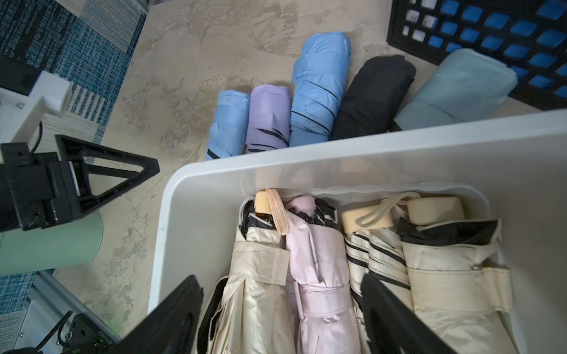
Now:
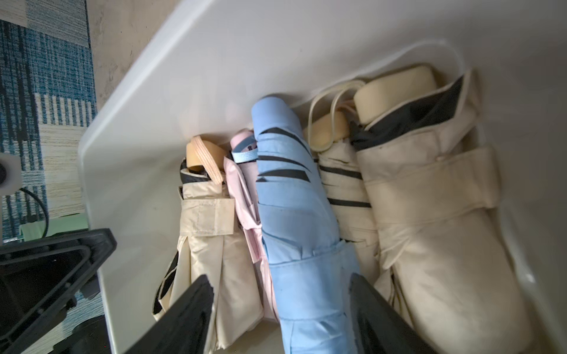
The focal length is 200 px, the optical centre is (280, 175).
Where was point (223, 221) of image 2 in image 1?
[279, 270]
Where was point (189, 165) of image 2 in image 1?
[257, 211]
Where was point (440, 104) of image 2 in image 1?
[479, 232]
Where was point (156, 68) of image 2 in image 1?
[327, 158]
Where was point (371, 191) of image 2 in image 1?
[415, 277]
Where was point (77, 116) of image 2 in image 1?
[86, 107]
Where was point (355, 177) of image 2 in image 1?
[400, 262]
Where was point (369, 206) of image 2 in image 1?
[409, 288]
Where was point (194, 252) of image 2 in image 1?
[253, 296]
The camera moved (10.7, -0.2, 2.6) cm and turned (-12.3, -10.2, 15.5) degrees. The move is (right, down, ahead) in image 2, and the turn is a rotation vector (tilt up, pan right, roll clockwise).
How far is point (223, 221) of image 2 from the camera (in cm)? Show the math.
In image 1: (279, 270)
Lens distortion: small, but non-square pixels can throw off triangulation
Estimated depth ~ 18.5 cm
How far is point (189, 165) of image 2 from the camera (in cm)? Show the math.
In image 1: (257, 211)
Lens distortion: small
Without the rotation = (257, 211) rotated by (12.3, 10.2, -15.5) degrees = (297, 168)
Disparity in x = 297 - 189 = 108 px
Pixels from centre = 297 - 280 = 17 px
Depth = (focal length * move right - pixels from centre * move ahead) / disparity = (200 * 10.7 - 17 * 2.6) / 108 = (2140 - 44.2) / 108 = 2095.8 / 108 = 19.4 cm
